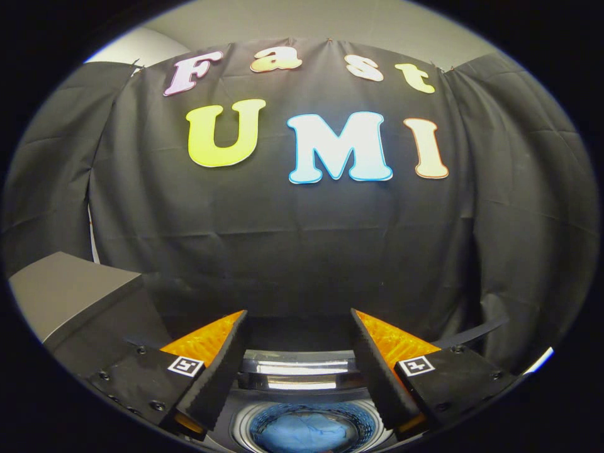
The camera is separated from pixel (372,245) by 67.9 cm.
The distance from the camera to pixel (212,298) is 71.8 cm.
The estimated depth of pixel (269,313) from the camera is 72.9 cm.
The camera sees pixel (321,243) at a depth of 68.9 cm.
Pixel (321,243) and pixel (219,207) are 38.9 cm apart.
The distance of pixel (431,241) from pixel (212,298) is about 88.7 cm.
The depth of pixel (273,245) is 70.1 cm.
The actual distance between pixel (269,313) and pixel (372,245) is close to 48.7 cm.
